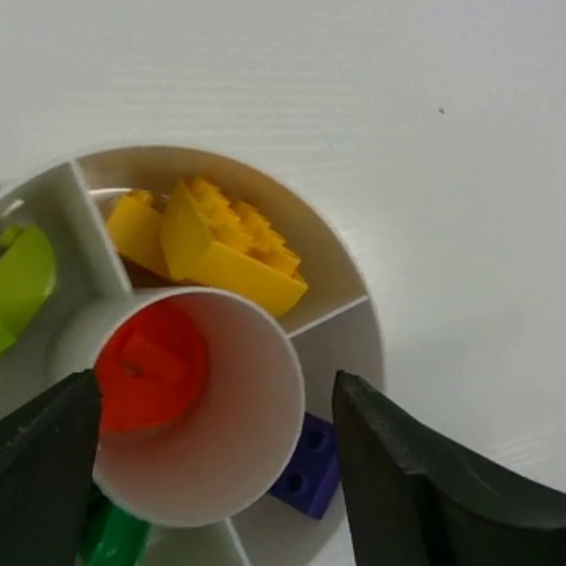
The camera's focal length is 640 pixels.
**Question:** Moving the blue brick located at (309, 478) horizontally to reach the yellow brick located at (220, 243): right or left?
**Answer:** Left

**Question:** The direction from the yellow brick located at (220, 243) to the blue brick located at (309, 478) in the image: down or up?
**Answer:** Down

